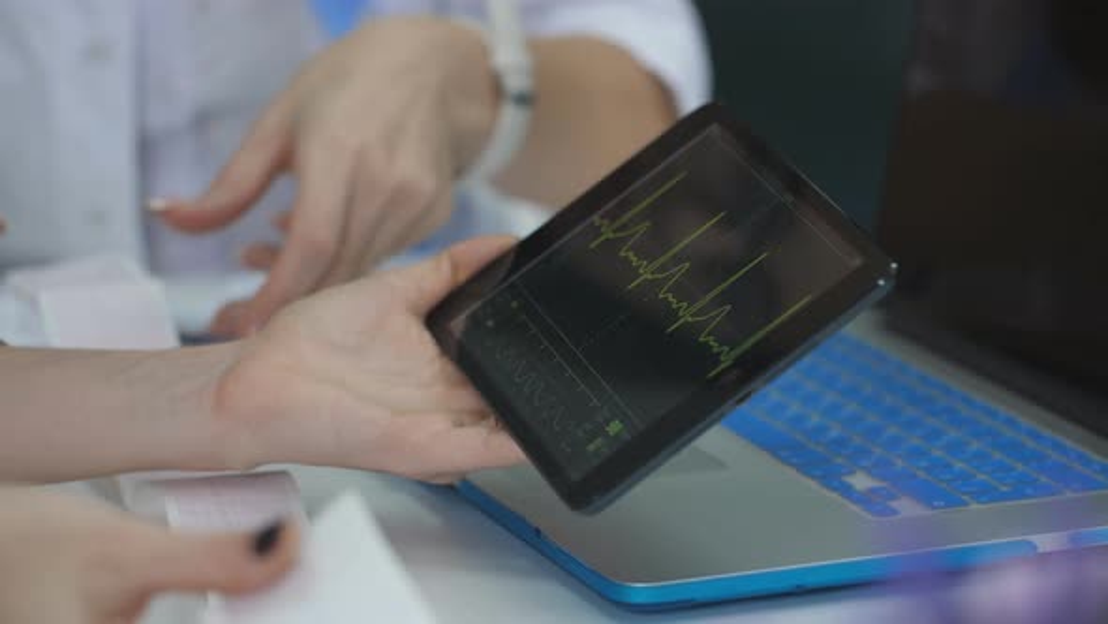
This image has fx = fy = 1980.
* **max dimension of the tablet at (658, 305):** 20.0 centimeters
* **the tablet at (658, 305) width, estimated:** 13.2 centimeters
